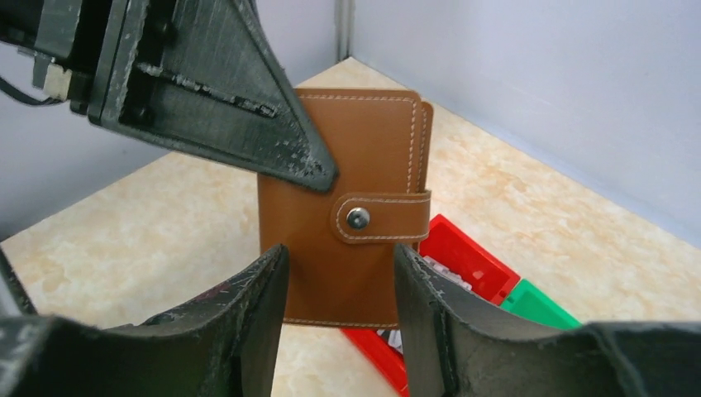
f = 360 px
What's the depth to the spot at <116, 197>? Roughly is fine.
Roughly 535 millimetres from the viewpoint.
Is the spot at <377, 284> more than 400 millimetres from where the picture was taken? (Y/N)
N
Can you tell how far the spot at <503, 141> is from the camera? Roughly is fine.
That's 663 millimetres.
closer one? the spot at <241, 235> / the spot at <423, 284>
The spot at <423, 284> is nearer.
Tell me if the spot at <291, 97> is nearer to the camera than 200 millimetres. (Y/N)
Y
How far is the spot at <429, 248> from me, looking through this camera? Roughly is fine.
Estimated at 470 millimetres.
